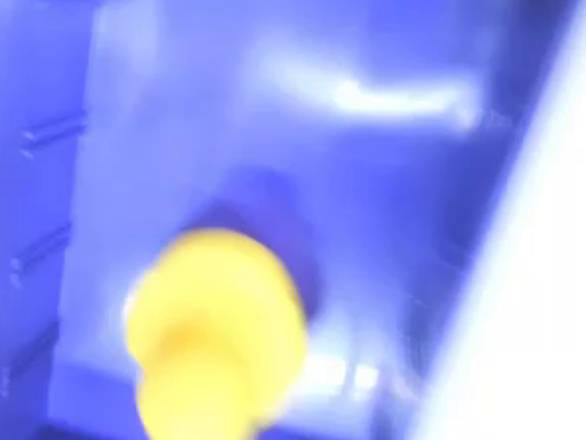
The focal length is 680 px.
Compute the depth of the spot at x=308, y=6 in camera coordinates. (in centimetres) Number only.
21.8

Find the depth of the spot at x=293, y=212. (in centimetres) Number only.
22.3

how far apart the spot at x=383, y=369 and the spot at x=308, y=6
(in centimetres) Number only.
11.5

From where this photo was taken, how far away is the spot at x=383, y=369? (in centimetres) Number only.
22.3

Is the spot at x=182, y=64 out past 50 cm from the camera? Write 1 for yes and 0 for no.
0

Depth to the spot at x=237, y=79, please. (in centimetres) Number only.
22.2

